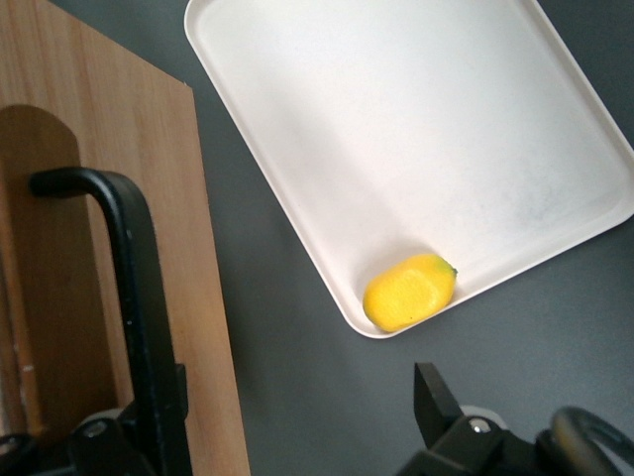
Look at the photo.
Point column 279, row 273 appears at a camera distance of 15.1 in.
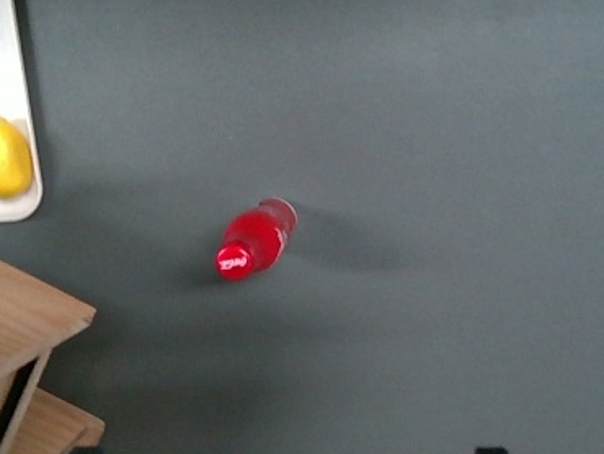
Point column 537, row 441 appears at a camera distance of 26.5 in.
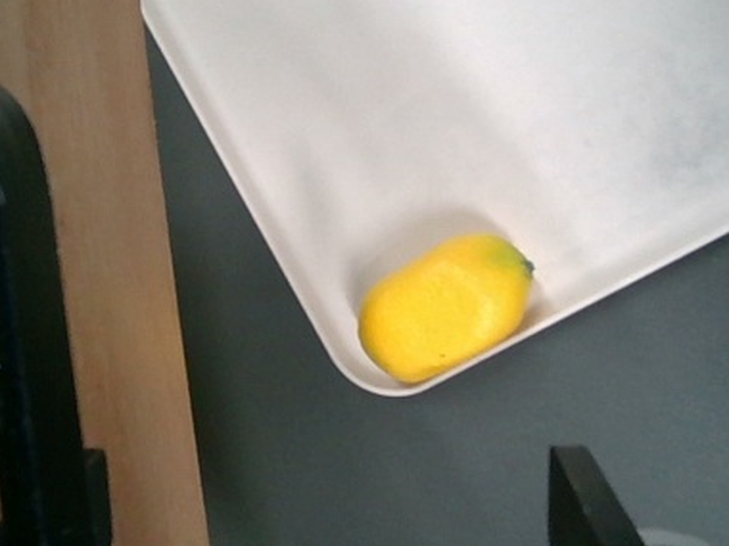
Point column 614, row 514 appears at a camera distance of 4.6 in.
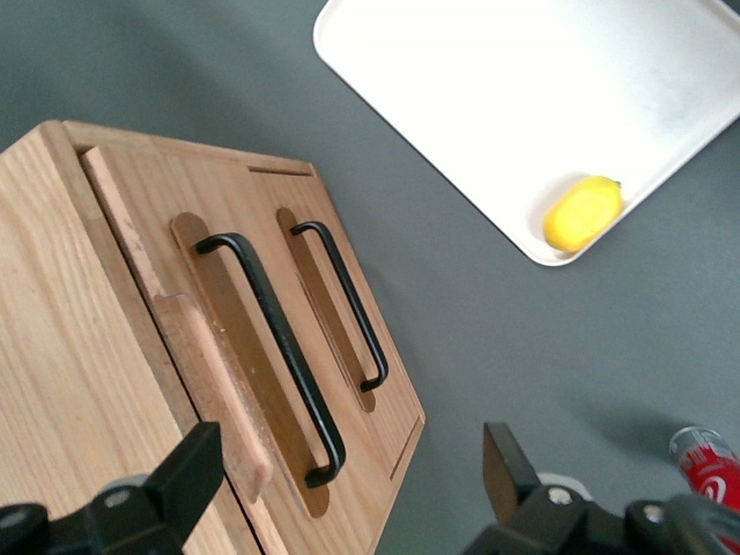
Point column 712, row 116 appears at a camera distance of 16.0 in.
